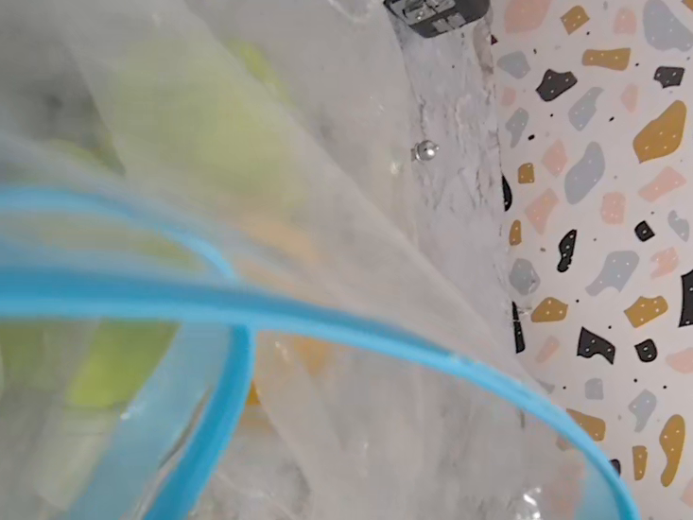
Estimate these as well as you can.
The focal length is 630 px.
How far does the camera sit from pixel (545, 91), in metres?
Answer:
About 0.693 m.
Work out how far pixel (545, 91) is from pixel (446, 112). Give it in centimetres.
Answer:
About 19.2 cm.
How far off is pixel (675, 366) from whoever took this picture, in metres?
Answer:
About 0.578 m.
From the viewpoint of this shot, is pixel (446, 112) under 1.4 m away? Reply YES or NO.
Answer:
YES.
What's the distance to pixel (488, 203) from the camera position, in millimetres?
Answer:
About 615 mm.
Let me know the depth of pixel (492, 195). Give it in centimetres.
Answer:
About 62.4 cm.
